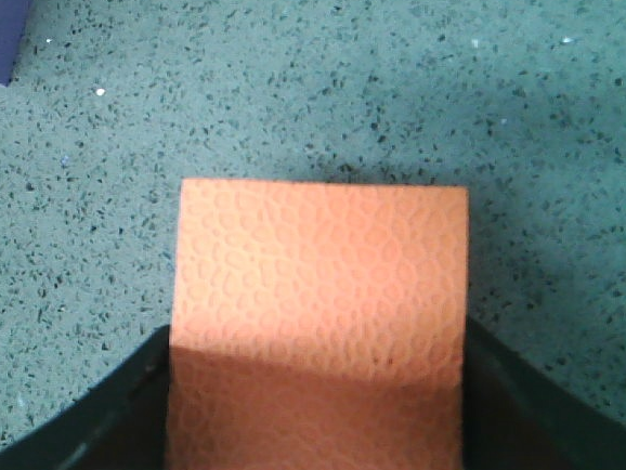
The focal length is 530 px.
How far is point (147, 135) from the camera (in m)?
0.189
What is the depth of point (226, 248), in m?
0.109
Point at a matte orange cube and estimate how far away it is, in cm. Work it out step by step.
Location: (321, 301)
Edges: (172, 328), (463, 337)
Size in the image = √((463 − 172)² + (337 − 328)²) = 291 px
Actual size ≈ 5.7 cm
Distance from the camera = focal length × actual size ÷ size in the image = 530 × 5.7 ÷ 291 = 10.4 cm
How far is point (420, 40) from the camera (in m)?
0.177
